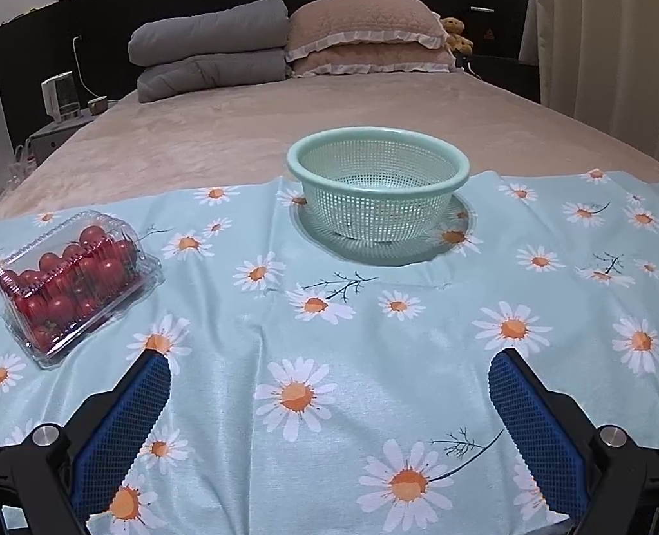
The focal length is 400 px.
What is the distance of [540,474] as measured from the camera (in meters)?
0.076

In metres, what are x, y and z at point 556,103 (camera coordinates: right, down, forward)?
(1.068, -0.748, 1.516)

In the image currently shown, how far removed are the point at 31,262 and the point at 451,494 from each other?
0.430m

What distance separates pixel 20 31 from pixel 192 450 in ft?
7.714

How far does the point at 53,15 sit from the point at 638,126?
2716 millimetres

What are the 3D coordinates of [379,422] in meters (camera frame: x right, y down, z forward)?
(0.033, 0.104, 0.249)

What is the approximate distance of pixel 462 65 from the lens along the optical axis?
1459 mm

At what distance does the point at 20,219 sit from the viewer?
531mm

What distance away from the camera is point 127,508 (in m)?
0.200

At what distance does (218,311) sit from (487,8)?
2.122m

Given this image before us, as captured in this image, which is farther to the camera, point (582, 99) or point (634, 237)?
point (582, 99)

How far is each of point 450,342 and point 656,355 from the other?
19.9 centimetres

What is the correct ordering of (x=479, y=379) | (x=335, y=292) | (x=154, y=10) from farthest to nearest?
(x=154, y=10), (x=335, y=292), (x=479, y=379)

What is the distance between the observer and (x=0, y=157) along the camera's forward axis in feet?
5.193

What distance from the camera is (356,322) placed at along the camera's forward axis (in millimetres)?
323

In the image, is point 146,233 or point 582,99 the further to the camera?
point 582,99

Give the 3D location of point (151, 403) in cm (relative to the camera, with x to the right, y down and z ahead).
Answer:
(-5.0, 3.9, 9.9)

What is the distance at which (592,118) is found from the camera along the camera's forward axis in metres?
1.342

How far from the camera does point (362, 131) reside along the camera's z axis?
51.2 cm

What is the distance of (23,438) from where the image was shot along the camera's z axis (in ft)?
0.726

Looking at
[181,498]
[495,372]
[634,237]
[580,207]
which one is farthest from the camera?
[580,207]

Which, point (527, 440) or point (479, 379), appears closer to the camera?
point (527, 440)

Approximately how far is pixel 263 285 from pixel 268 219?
0.385 feet
